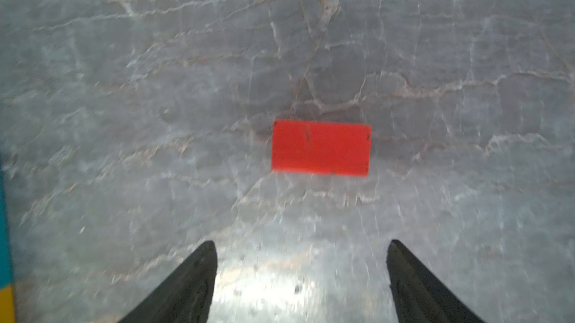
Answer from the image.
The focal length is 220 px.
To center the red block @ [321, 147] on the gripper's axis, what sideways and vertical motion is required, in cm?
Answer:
right: 1.1 cm and up: 2.3 cm
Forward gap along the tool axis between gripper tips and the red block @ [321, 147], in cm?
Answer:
5.3 cm
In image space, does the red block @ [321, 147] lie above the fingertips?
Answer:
yes
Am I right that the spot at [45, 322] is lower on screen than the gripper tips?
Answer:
yes
